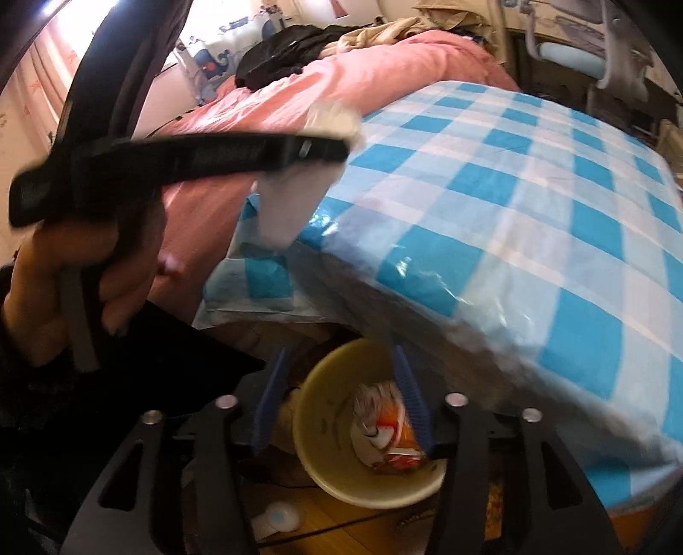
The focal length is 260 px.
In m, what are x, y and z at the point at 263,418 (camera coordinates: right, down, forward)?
(-0.025, 0.042, 0.074)

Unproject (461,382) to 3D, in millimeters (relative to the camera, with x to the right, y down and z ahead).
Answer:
(90, 71, 173)

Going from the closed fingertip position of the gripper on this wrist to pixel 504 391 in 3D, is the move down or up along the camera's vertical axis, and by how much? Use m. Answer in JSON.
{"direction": "down", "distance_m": 0.028}

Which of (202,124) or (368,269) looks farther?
(202,124)

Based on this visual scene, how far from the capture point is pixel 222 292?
310 mm

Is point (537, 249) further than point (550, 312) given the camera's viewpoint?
Yes

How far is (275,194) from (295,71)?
987mm

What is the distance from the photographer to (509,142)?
0.221 meters

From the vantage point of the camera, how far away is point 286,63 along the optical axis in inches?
29.27

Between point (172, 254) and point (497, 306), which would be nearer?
point (497, 306)

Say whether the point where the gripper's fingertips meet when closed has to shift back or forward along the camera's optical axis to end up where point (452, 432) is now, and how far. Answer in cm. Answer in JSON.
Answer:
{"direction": "back", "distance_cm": 6.5}

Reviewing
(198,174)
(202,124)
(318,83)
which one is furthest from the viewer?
(202,124)

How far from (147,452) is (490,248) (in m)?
0.198

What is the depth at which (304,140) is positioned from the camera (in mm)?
118

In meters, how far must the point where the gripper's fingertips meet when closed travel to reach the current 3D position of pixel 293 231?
0.072

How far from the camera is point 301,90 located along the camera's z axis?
0.407 meters

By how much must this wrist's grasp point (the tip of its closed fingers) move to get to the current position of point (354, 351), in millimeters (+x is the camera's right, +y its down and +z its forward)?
(17, 48, 206)

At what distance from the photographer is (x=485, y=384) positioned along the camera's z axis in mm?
144

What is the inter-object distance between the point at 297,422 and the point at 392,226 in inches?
9.88

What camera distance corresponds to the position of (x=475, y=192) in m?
0.187

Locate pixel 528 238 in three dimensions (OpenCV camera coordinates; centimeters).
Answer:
(12.9, -3.4, 14.6)

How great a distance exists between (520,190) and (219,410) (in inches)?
9.81

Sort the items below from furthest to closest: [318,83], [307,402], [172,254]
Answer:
1. [318,83]
2. [307,402]
3. [172,254]

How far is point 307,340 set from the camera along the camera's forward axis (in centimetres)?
49.1

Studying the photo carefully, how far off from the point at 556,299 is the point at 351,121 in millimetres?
170

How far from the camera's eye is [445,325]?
14.1 cm

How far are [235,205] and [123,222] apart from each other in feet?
0.701
